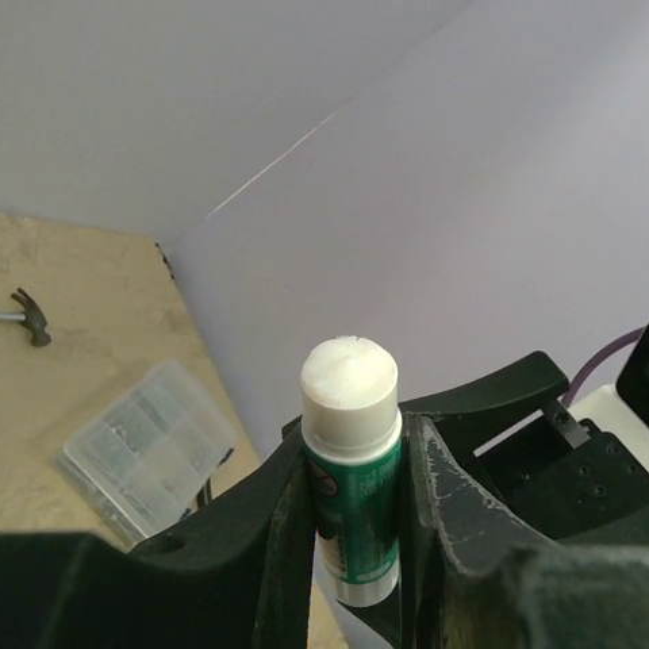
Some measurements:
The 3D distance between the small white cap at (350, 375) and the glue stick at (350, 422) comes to 0.8 centimetres.
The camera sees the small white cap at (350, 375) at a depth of 10.4 centimetres.
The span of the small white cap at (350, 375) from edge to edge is 1.6 centimetres.
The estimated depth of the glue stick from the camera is 10.3 centimetres.
